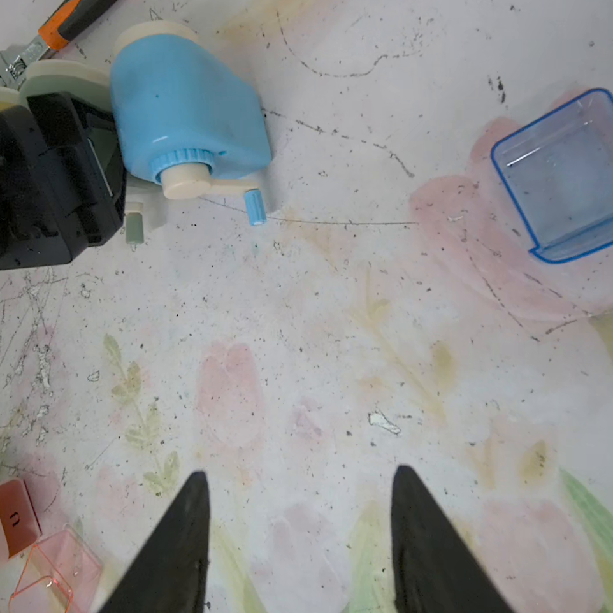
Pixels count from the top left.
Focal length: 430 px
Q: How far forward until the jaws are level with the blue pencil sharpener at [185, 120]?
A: 15.0 cm
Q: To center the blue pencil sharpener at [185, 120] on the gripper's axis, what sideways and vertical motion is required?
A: left by 5.5 cm / up by 4.7 cm
